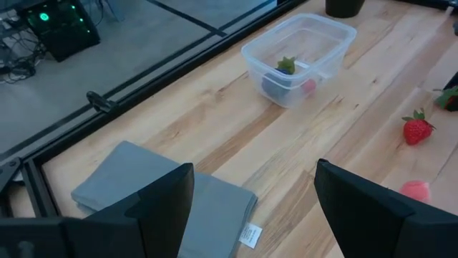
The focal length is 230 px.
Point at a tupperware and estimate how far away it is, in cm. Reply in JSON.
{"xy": [300, 49], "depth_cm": 47.3}
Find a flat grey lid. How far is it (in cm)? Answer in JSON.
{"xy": [215, 209], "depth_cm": 29.2}
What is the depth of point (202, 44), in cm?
221.5
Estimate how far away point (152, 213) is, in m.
0.065
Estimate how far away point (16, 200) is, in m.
0.339
